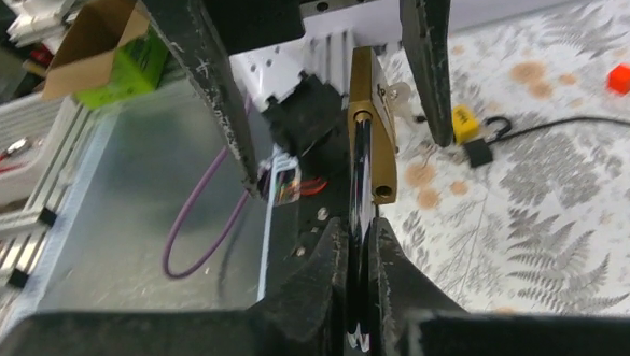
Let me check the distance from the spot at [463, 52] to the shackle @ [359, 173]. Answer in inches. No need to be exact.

24 in

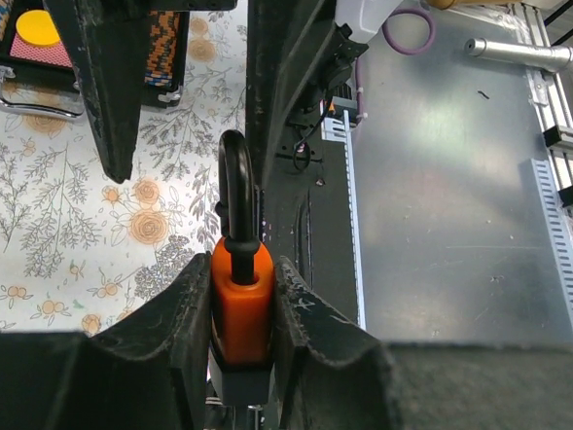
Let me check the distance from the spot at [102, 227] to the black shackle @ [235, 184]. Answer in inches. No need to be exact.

14 in

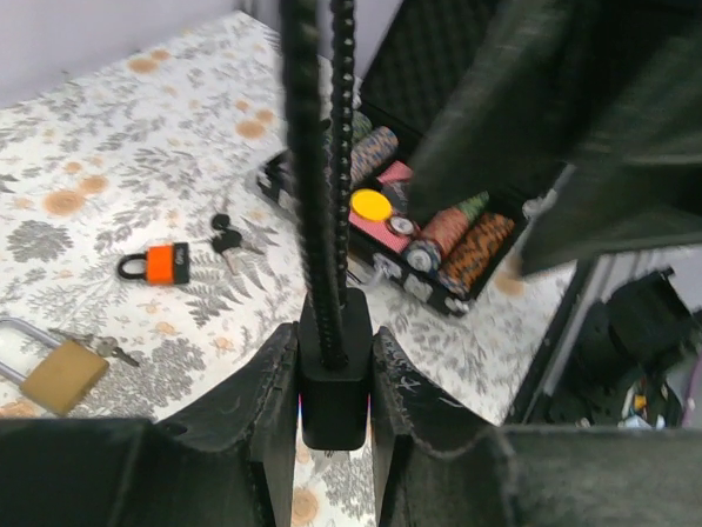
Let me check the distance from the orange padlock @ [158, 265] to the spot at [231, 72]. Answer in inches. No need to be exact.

16 in

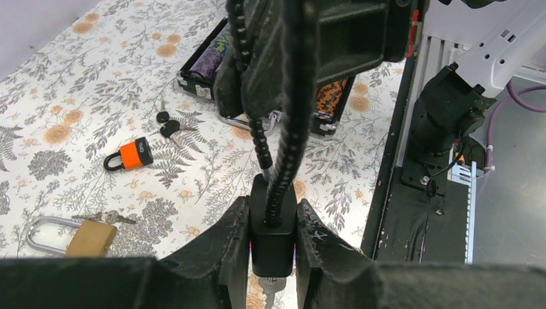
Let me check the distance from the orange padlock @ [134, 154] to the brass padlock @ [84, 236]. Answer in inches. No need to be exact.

5 in

